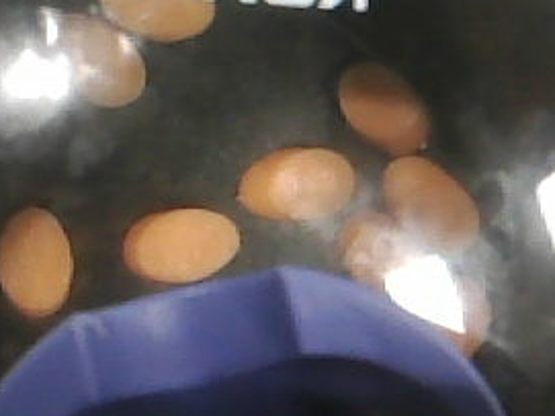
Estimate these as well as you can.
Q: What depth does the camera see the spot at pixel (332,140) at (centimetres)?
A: 22.8 cm
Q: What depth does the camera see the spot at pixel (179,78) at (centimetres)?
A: 22.1 cm
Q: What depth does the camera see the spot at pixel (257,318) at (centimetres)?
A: 9.1 cm
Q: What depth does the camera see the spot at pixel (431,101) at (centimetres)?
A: 21.1 cm
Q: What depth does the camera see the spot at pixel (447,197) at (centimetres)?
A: 21.9 cm
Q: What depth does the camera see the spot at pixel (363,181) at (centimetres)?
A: 22.8 cm
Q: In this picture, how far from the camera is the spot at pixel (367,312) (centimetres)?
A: 9.4 cm
